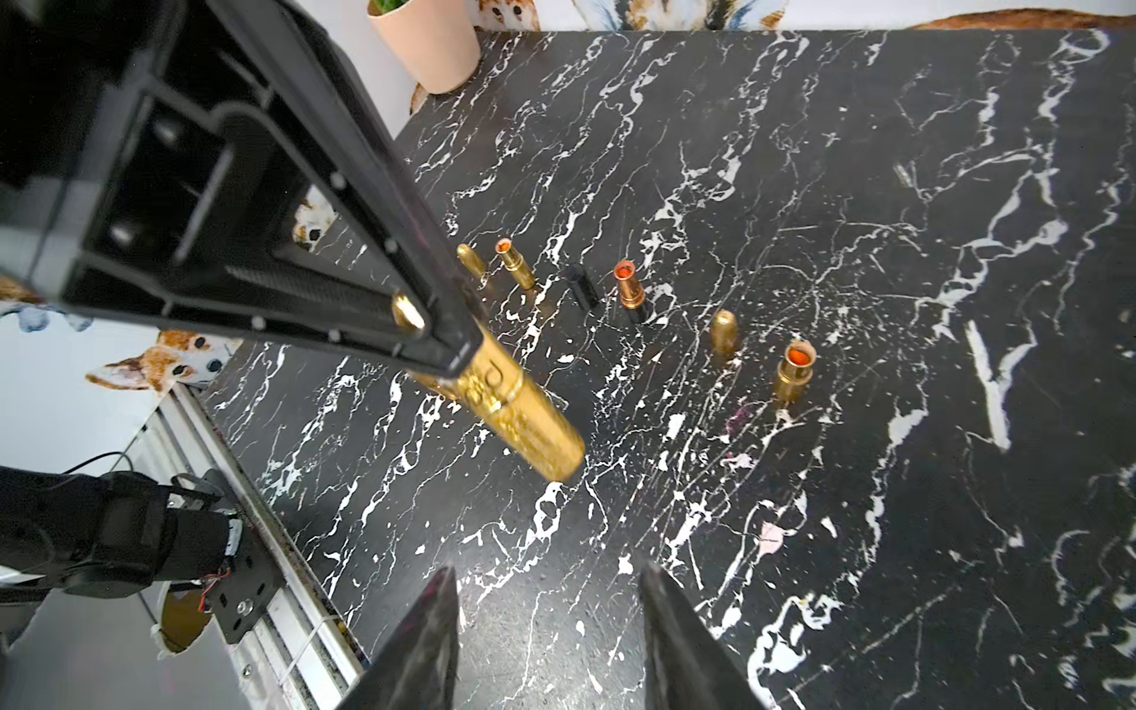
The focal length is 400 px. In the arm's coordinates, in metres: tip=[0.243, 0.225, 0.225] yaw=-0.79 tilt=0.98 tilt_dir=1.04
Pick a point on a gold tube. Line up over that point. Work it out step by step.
Gold tube: at (515, 262)
Going straight down, the gripper lands at: (667, 580)
Gap right in the image ≈ -0.107 m
Gap up in the image ≈ 0.255 m
Image right, in the arm's axes = (cos(yaw), sin(yaw)) = (cos(-0.79), sin(-0.79)) = (0.704, -0.710)
Image up, in the arm's axes = (-sin(yaw), cos(yaw)) = (0.710, 0.704)
Move = gap right · image right + gap up · image up = -0.107 · (0.704, -0.710) + 0.255 · (0.710, 0.704) = (0.106, 0.255) m
New position = tip + move = (0.243, 0.225) + (0.106, 0.255) = (0.349, 0.480) m
Distance to move = √(0.106² + 0.255²) = 0.276 m
Already lined up (within 0.02 m)? 0.276 ≥ 0.02, so no
